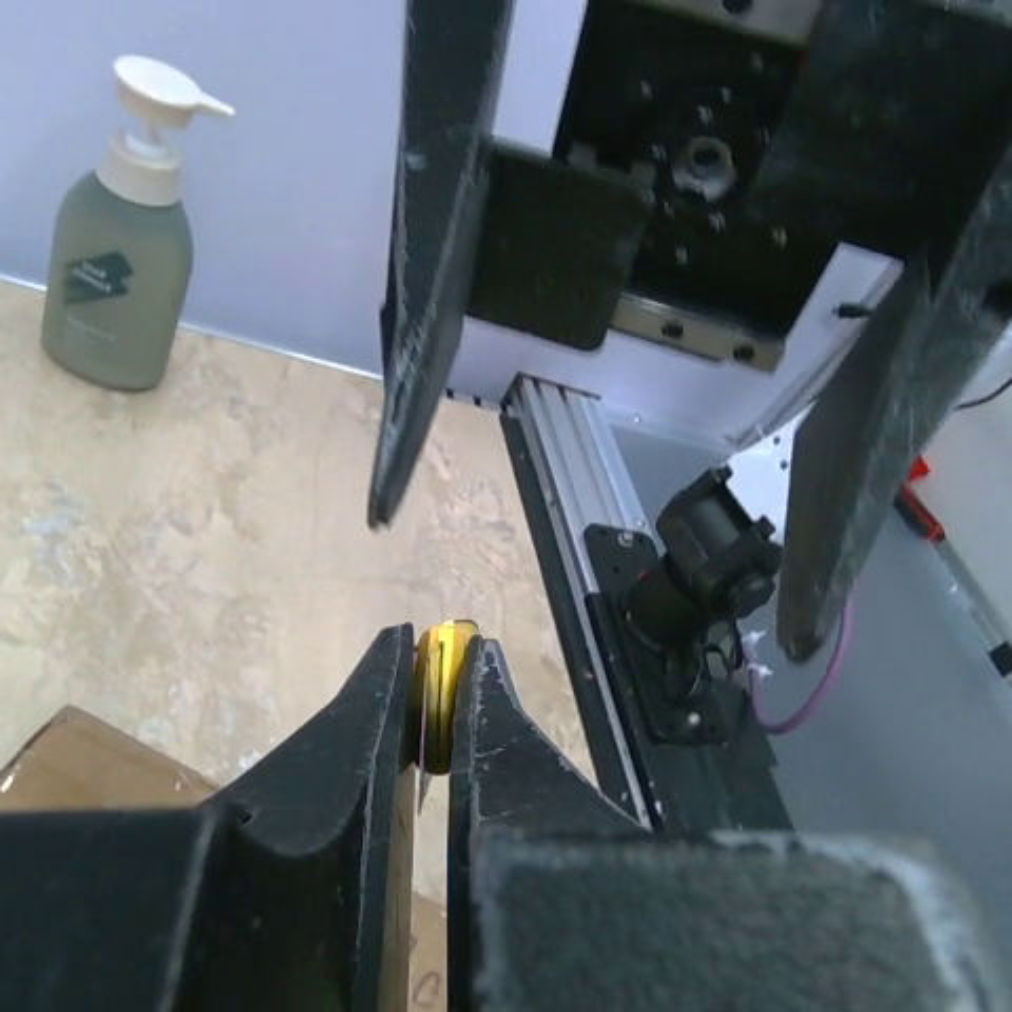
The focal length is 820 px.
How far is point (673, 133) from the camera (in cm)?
18.7
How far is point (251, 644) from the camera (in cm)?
48.7
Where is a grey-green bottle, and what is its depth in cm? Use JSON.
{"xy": [119, 279], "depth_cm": 50.9}
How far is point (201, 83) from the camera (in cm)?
57.0
